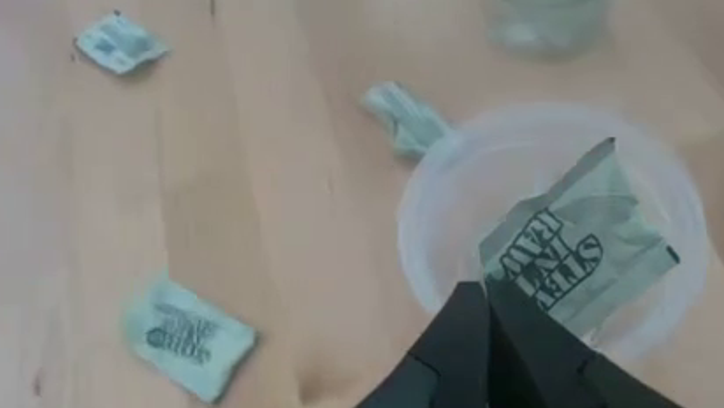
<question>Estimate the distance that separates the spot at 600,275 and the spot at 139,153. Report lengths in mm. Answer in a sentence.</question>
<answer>The direct distance between the spot at 600,275 and the spot at 139,153 works out to 268 mm.</answer>
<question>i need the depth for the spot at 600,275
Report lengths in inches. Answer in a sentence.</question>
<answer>From the lens, the spot at 600,275 is about 4.5 in away.</answer>
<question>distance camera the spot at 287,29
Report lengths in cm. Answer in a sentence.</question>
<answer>The camera is separated from the spot at 287,29 by 35.2 cm.</answer>
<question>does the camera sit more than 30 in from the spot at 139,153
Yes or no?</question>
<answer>no</answer>
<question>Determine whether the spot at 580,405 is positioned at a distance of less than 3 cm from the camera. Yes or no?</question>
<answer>no</answer>
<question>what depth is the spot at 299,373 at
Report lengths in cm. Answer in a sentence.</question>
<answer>The z-distance from the camera to the spot at 299,373 is 24.0 cm.</answer>
